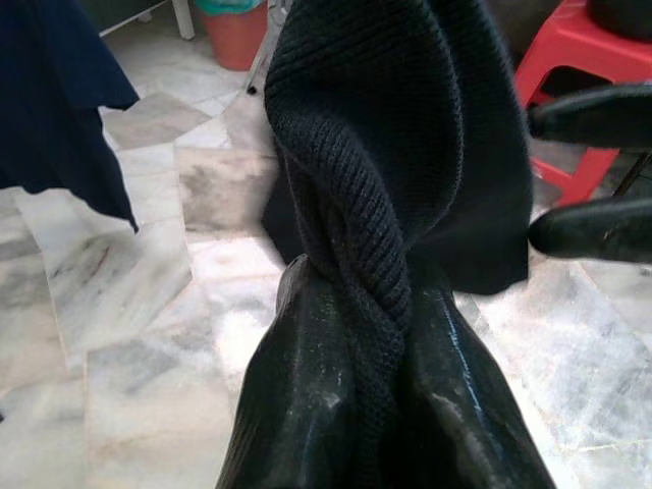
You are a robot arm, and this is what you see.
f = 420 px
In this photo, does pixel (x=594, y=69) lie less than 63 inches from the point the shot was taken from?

yes

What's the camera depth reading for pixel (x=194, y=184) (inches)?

45.0 inches

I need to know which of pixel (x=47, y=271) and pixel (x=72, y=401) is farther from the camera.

pixel (x=47, y=271)

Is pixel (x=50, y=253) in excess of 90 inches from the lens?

no

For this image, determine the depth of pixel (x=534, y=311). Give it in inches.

38.7 inches

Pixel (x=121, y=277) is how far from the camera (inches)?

37.9 inches

